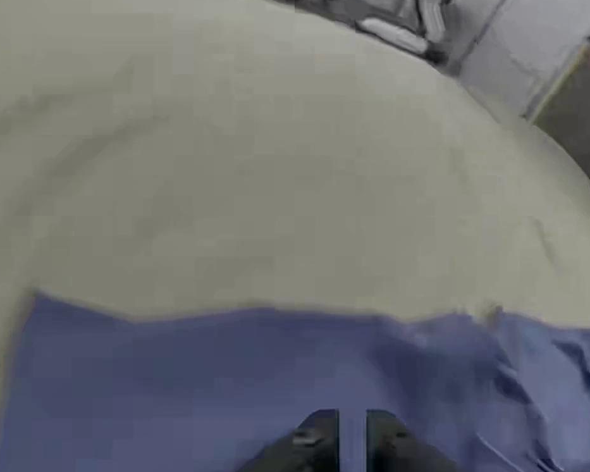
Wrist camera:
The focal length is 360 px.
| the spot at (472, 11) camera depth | 2.77 meters |
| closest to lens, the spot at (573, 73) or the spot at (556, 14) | The spot at (573, 73) |
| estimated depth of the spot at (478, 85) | 2.74 meters |
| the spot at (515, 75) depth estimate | 2.36 meters |
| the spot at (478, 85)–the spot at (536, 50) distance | 0.66 meters |
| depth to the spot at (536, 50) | 2.15 meters |
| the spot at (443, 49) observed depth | 2.16 meters |
